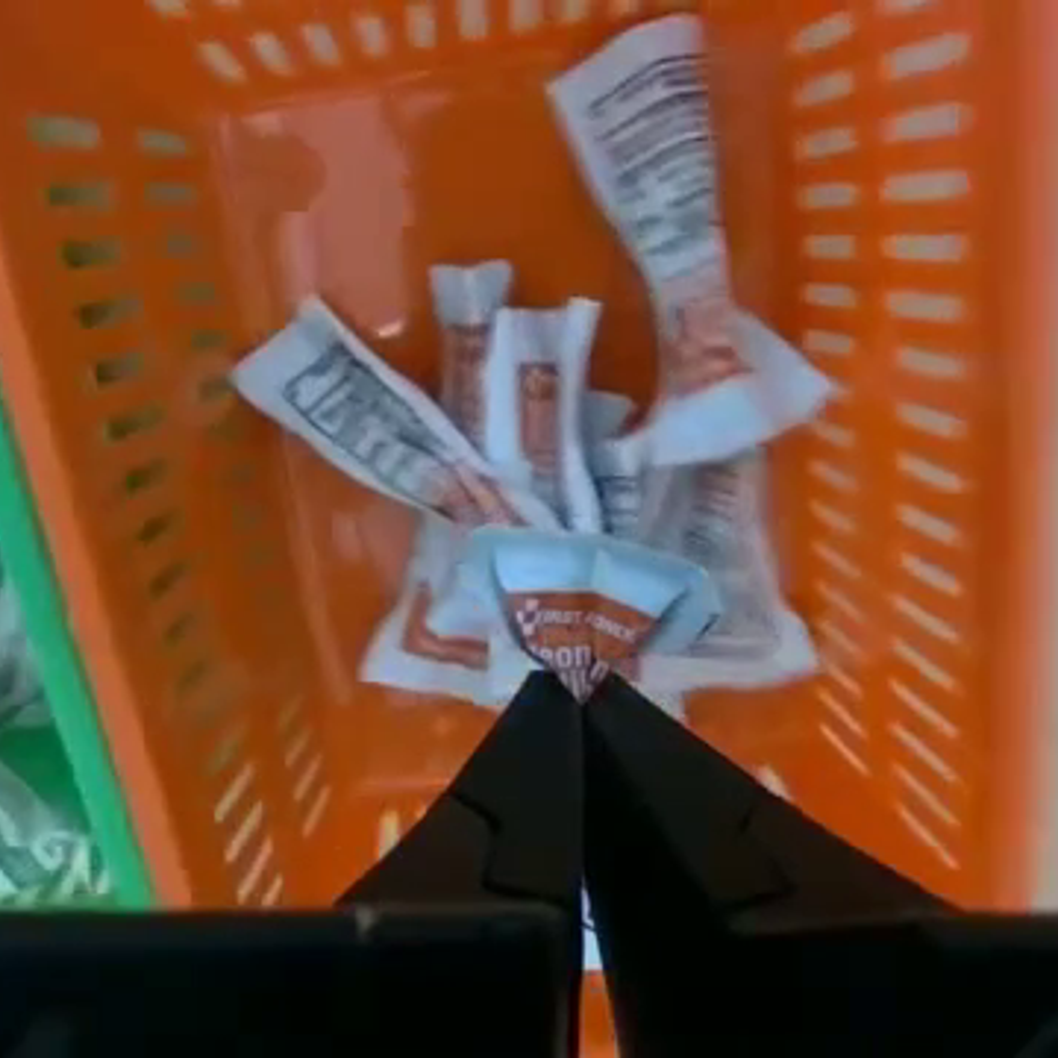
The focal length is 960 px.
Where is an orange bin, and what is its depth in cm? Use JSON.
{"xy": [216, 160], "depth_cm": 14.2}
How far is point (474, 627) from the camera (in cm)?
16.1
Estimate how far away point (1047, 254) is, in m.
0.09
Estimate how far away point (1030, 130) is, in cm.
9.1
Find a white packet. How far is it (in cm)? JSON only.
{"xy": [318, 383], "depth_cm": 14.8}
